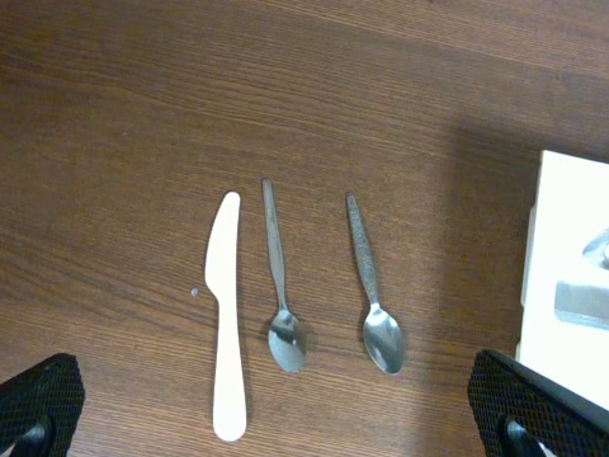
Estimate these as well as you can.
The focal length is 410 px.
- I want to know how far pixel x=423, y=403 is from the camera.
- 0.297 meters
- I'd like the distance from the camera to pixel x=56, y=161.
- 0.303 meters
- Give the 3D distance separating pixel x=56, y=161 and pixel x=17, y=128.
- 0.043 meters
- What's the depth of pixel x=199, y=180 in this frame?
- 0.312 meters
